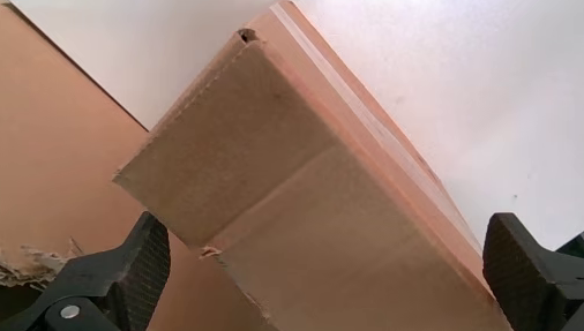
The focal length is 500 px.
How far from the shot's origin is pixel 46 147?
0.27 metres

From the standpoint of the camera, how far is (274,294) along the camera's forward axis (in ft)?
0.47

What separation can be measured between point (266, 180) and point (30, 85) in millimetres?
230

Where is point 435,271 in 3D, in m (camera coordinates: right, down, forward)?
(0.041, 0.030, 0.140)

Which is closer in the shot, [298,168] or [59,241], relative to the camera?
[298,168]

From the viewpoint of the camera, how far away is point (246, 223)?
5.40 inches

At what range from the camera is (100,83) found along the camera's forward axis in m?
0.37

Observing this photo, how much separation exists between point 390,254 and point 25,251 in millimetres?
144

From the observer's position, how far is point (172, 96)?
1.234ft

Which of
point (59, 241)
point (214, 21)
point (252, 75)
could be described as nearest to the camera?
point (252, 75)

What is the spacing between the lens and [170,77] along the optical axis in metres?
0.37

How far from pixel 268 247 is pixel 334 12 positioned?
251mm

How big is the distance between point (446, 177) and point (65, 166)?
0.27 metres

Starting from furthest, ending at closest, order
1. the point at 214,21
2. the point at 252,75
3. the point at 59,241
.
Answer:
the point at 214,21, the point at 59,241, the point at 252,75

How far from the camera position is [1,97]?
0.27m

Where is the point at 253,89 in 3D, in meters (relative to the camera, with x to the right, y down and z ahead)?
(-0.009, -0.018, 0.123)

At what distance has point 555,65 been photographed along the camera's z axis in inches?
14.18

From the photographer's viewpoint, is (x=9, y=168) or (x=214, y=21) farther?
(x=214, y=21)

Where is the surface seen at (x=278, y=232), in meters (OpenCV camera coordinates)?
(-0.004, 0.019, 0.137)

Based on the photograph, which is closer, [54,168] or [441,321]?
[441,321]

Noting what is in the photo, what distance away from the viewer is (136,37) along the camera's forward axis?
14.12 inches

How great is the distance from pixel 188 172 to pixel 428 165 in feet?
0.96

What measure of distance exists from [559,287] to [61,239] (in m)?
0.20
